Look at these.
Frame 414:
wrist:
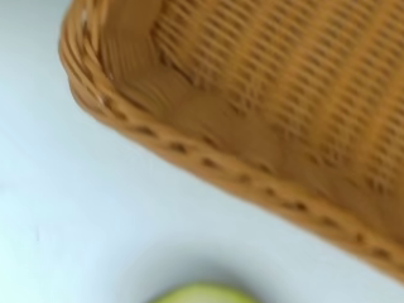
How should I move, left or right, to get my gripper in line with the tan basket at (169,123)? Left
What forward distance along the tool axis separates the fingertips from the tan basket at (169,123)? 15.4cm
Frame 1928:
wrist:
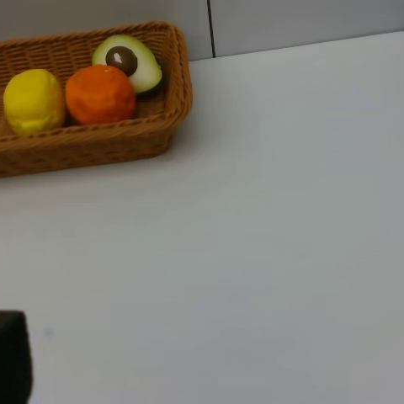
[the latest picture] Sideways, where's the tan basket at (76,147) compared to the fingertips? Left by 14.3cm
